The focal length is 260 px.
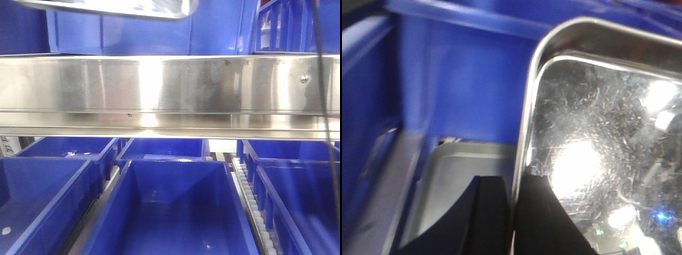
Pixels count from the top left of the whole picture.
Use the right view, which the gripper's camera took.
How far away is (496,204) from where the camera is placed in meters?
0.09

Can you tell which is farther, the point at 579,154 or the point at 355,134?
the point at 355,134

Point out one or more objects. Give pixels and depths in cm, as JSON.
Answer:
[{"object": "blue bin", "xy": [459, 80], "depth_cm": 31.2}, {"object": "shiny silver tray", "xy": [602, 133], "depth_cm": 16.0}]

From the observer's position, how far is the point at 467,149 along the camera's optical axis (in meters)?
0.38

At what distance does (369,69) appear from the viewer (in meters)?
0.28

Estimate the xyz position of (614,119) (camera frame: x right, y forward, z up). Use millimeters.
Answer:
(67, 161, -2)

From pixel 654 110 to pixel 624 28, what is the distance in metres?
0.06

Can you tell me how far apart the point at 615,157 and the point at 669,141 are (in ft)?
0.12

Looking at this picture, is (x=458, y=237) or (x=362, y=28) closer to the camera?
(x=458, y=237)

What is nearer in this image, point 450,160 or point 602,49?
point 602,49

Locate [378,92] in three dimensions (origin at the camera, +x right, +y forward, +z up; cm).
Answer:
(-14.6, 30.9, 2.7)

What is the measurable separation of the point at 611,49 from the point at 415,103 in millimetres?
252

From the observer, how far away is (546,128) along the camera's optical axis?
0.15 m

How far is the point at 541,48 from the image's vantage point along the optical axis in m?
0.13

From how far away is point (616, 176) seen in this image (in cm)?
16.0

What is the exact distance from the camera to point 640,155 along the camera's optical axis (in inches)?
6.41

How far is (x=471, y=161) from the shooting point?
0.37 meters
